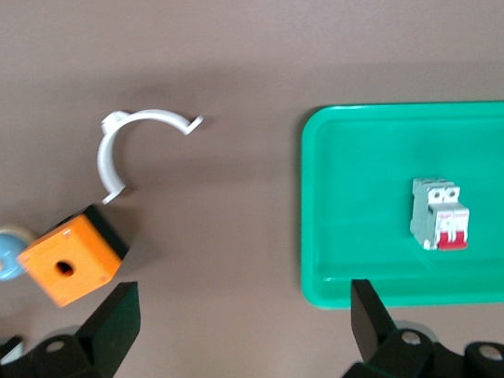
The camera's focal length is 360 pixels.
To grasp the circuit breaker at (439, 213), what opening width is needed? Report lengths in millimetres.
Close to 67 millimetres.

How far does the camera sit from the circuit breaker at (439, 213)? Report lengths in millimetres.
Its depth is about 386 millimetres.

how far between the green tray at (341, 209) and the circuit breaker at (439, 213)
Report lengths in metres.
0.114 metres or so.

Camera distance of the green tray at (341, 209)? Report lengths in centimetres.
Its depth is about 45.2 centimetres.

